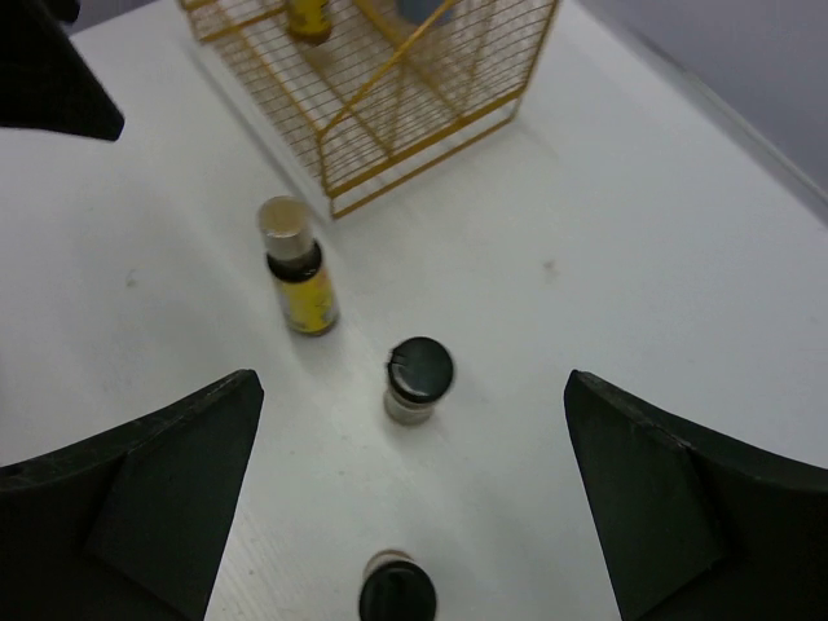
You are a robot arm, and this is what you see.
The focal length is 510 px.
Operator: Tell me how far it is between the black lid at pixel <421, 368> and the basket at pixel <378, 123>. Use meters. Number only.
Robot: 0.288
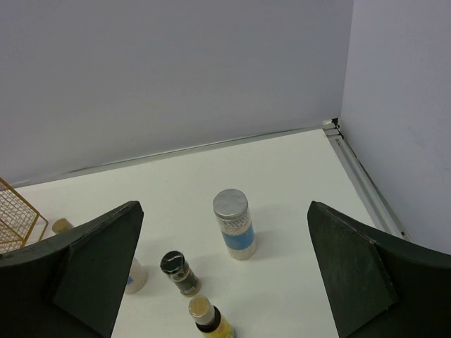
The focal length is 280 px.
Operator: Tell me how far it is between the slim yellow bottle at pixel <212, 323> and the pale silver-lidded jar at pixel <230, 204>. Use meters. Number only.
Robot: 0.172
